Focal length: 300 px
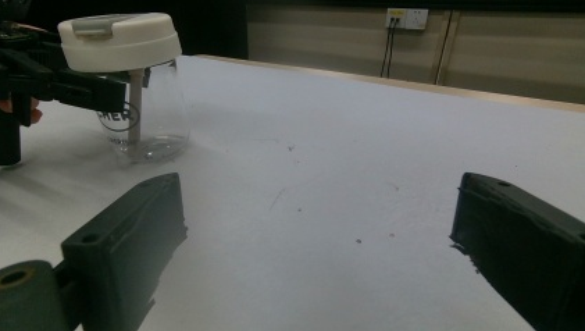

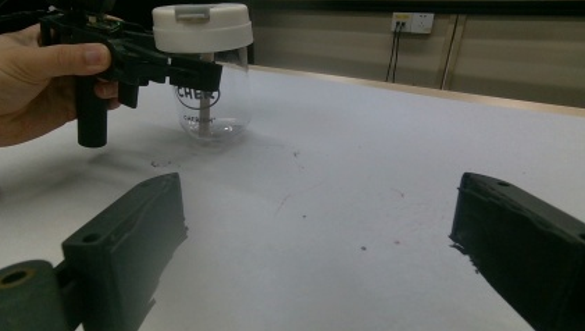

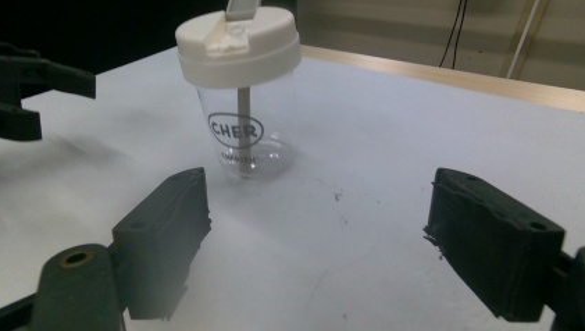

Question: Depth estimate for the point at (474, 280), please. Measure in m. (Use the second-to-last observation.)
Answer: 0.163

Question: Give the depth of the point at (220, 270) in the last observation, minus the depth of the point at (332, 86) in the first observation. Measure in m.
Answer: -0.253

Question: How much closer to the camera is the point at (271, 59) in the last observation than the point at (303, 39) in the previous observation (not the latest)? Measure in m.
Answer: 1.391

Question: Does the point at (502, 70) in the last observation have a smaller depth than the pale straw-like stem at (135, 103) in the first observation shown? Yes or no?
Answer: no

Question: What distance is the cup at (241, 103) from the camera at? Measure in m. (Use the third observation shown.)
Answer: 0.195

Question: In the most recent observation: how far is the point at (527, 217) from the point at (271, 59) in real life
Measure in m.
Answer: 0.150

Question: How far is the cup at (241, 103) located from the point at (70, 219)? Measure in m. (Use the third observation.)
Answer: 0.162

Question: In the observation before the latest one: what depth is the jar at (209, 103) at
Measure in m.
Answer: 0.268

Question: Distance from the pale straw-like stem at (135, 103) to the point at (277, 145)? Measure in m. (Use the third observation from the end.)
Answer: 0.126

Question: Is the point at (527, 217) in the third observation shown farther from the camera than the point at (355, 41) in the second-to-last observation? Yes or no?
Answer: no

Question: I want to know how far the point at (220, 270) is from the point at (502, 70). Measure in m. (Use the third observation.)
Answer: 1.478

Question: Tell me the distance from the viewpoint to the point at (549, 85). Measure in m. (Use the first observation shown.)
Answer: 1.239

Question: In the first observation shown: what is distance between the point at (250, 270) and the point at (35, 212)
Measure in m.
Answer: 0.170

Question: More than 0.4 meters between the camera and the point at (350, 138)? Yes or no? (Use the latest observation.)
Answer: no

